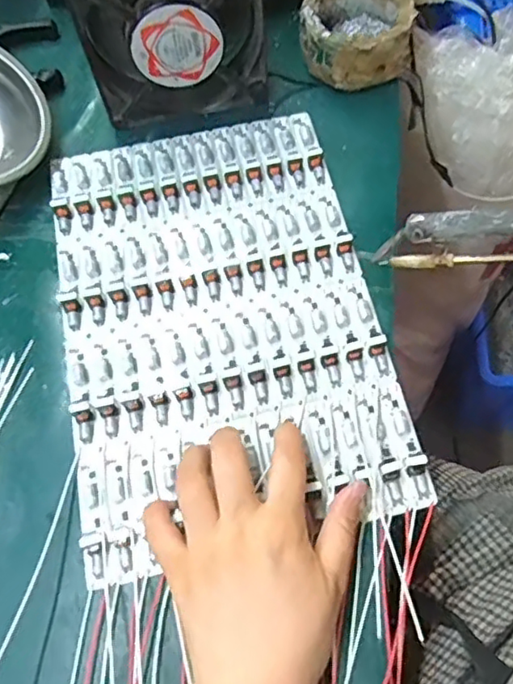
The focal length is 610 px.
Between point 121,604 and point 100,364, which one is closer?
point 121,604

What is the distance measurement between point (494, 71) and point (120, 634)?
0.623m

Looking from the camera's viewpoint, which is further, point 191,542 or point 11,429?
point 11,429

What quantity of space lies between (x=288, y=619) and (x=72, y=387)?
0.189 metres

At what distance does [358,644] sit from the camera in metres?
0.308

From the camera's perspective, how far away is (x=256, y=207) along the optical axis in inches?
16.72

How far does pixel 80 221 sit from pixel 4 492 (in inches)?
7.28

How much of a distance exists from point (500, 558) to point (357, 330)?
19.3 cm

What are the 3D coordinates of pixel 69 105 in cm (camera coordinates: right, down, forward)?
(-14.2, -18.1, 47.9)

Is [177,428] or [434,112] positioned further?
[434,112]

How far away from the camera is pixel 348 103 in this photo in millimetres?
463

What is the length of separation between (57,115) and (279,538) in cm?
36.2

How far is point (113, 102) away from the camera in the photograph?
448 mm

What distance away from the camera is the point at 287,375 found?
0.365 metres

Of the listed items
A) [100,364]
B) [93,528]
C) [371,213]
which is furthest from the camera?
[371,213]

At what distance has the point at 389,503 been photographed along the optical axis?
0.332 metres

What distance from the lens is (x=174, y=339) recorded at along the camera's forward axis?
1.265 feet

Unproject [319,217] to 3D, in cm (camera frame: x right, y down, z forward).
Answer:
(4.4, -8.5, 41.6)

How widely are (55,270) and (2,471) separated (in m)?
0.135

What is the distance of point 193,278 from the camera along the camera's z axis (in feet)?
1.310

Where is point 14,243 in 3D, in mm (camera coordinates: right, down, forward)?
(-164, -67, 427)

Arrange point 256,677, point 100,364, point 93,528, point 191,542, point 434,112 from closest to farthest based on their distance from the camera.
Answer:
point 256,677 < point 191,542 < point 93,528 < point 100,364 < point 434,112

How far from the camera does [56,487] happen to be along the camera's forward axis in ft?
1.155
